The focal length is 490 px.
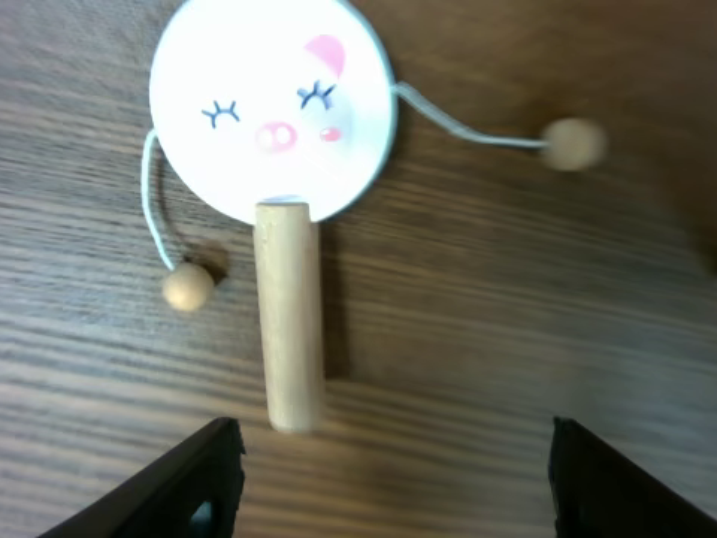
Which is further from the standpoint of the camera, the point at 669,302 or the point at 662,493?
the point at 669,302

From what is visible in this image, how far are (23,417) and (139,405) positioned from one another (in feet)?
0.107

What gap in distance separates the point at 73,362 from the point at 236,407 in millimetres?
45

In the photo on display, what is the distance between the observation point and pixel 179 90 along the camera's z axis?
0.101 meters

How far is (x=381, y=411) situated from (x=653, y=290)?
0.085 metres

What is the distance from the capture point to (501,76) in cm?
10.8

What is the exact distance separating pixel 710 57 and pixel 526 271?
0.217ft

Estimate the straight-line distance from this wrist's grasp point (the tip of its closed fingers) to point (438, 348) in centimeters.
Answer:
4.6

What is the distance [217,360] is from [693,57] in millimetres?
142

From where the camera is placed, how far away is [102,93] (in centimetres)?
11.0

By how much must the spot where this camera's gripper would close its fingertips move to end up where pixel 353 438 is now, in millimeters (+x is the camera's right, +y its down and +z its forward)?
(-8, 18, 53)

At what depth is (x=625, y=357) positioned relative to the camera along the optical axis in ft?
0.452

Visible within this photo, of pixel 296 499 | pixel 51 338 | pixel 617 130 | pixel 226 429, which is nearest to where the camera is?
pixel 226 429

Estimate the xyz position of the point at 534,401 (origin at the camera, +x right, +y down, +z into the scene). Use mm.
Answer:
(54, 40, 144)

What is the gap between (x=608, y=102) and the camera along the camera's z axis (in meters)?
0.110

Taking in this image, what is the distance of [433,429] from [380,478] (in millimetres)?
25

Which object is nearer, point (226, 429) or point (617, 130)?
point (226, 429)

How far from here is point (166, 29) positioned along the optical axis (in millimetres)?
105

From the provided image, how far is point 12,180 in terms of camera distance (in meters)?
0.118

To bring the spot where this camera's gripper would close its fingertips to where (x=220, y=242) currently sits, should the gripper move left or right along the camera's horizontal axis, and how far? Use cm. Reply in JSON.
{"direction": "left", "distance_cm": 4.1}

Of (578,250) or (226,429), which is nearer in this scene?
(226,429)

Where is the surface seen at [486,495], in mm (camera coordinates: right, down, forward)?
(43, 76, 158)

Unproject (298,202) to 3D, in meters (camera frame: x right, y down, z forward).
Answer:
(-0.013, -0.015, 0.108)

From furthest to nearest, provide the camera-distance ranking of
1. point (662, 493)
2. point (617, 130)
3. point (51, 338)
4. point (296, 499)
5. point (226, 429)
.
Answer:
1. point (296, 499)
2. point (51, 338)
3. point (617, 130)
4. point (226, 429)
5. point (662, 493)

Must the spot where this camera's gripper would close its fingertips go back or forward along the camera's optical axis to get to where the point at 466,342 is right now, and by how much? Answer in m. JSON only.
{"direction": "forward", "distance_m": 0.040}

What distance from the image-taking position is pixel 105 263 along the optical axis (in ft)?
0.413

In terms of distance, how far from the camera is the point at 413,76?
0.109 m
